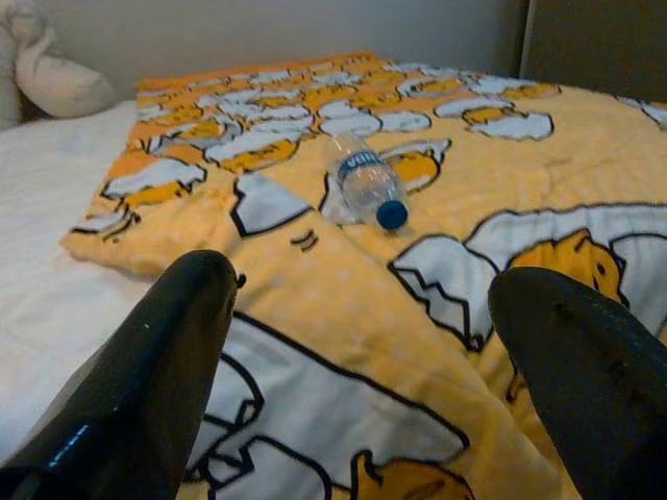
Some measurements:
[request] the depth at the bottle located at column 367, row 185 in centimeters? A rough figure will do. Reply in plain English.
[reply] It's roughly 44 cm from the lens.
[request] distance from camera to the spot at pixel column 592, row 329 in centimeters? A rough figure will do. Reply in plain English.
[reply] It's about 7 cm away.
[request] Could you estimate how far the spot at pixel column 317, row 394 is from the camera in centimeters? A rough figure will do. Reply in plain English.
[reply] 31 cm.
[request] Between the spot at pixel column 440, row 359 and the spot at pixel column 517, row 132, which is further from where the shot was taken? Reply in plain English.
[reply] The spot at pixel column 517, row 132, it's more distant.
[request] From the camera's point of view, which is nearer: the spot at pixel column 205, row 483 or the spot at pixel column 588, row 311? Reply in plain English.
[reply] The spot at pixel column 588, row 311, I think.
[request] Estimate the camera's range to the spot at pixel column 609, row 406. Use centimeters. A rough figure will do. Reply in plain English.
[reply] Looks like 7 cm.
